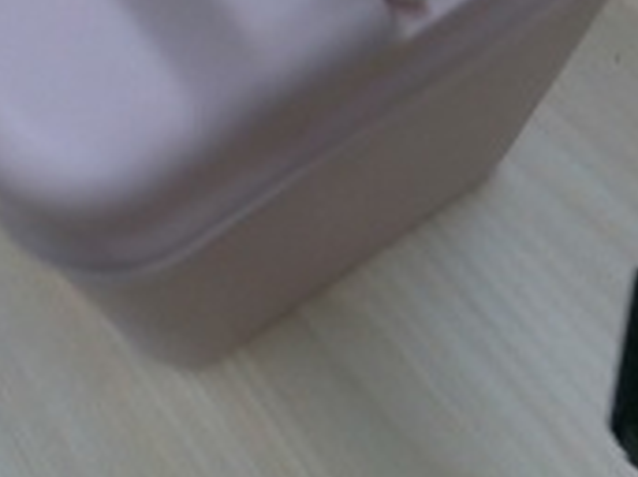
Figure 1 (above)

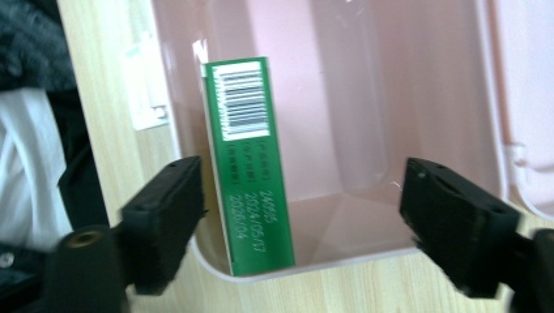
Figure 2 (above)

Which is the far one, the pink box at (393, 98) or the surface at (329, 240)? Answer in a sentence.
Of the pink box at (393, 98) and the surface at (329, 240), the camera is farther from the pink box at (393, 98).

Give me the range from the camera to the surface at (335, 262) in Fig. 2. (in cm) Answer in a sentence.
The camera is separated from the surface at (335, 262) in Fig. 2 by 14.2 cm.

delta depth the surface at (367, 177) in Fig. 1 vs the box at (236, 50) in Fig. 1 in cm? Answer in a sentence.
The surface at (367, 177) in Fig. 1 is more remote from the camera than the box at (236, 50) in Fig. 1 by 5.5 cm.

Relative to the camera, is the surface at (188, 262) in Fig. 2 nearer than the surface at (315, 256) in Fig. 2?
no

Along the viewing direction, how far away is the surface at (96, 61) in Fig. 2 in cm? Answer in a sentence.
Along the camera's viewing axis, the surface at (96, 61) in Fig. 2 is 25.7 cm out.

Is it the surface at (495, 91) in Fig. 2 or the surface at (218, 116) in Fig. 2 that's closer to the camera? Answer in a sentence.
When the surface at (495, 91) in Fig. 2 and the surface at (218, 116) in Fig. 2 are compared by distance to the camera, the closer is the surface at (218, 116) in Fig. 2.

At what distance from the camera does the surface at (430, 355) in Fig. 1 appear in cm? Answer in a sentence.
The surface at (430, 355) in Fig. 1 has a depth from the camera of 26.8 cm.

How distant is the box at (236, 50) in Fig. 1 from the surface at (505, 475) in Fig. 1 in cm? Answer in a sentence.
The 3D distance between the surface at (505, 475) in Fig. 1 and the box at (236, 50) in Fig. 1 comes to 17.9 cm.

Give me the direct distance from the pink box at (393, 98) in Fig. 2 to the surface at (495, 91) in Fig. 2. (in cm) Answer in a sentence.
Going straight from the pink box at (393, 98) in Fig. 2 to the surface at (495, 91) in Fig. 2 covers 11.7 cm.

